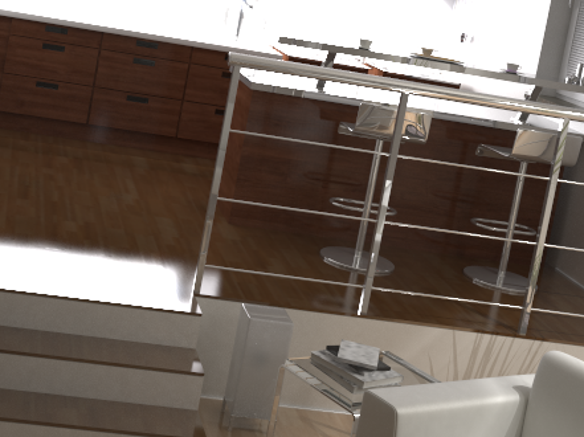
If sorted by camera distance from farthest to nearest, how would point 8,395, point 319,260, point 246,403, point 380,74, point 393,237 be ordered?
1. point 380,74
2. point 393,237
3. point 319,260
4. point 246,403
5. point 8,395

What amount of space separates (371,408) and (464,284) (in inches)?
87.9

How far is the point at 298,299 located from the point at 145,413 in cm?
103

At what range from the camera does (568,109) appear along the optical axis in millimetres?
5251

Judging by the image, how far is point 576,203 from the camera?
22.0 ft

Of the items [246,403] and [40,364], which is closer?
[40,364]

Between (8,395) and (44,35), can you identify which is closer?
(8,395)

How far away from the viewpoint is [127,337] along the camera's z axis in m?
4.80

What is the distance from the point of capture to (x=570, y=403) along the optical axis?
13.8 feet

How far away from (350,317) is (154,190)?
196 cm

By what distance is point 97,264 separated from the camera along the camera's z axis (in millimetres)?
5198

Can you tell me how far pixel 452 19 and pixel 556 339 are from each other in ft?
12.2

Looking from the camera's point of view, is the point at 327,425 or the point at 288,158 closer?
the point at 327,425

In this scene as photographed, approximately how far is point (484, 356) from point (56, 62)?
362 cm

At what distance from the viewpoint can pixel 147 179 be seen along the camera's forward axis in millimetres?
7044

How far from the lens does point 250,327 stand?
4.84 m

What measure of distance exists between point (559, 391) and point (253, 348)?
124 centimetres

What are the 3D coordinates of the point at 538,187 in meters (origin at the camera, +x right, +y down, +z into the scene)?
(1.38, -0.19, 6.72)

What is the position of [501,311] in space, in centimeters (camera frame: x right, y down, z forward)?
(99, 43, 578)

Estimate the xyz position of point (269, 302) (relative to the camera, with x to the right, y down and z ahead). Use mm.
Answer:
(-102, 357, 5175)

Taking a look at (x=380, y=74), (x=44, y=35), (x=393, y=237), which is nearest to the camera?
(x=393, y=237)

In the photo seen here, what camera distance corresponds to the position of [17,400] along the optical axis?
14.5 feet

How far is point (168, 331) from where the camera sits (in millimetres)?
4836
